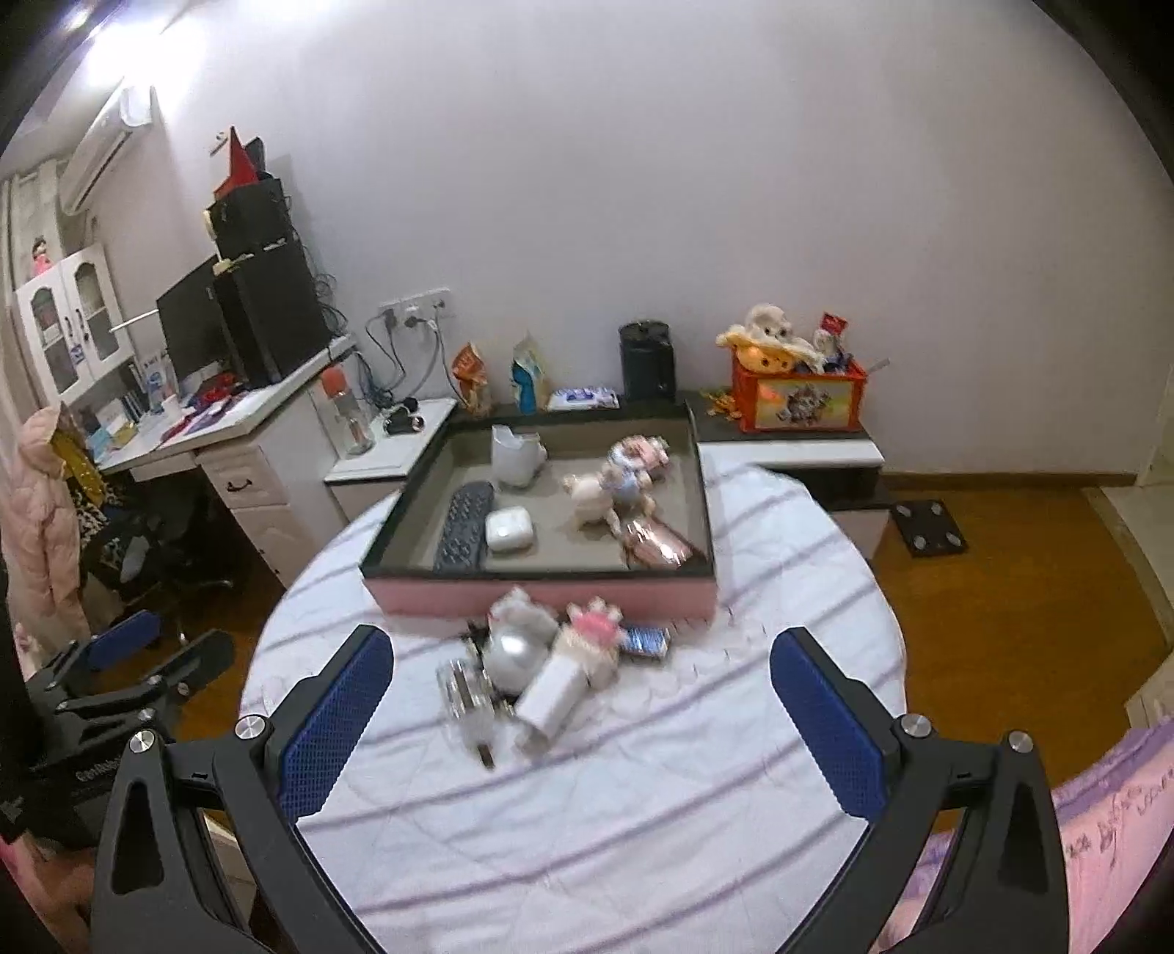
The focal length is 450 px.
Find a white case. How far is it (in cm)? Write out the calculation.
Pixel: (508, 529)
Endpoints: (485, 534), (533, 526)
Size in the image = sqrt((533 - 485)^2 + (534 - 526)^2) = 49 px
Physical size: about 4.4 cm
Distance from the camera = focal length * physical size / size in the image = 450 * 4.4 / 49 = 40.4 cm
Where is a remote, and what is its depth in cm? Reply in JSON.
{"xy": [463, 525], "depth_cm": 41.8}
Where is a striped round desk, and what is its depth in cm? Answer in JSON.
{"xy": [769, 574], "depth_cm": 34.1}
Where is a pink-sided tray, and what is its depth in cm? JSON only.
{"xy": [542, 597], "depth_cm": 32.1}
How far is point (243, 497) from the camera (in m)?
1.00
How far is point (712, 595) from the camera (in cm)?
30.4
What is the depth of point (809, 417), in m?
1.01
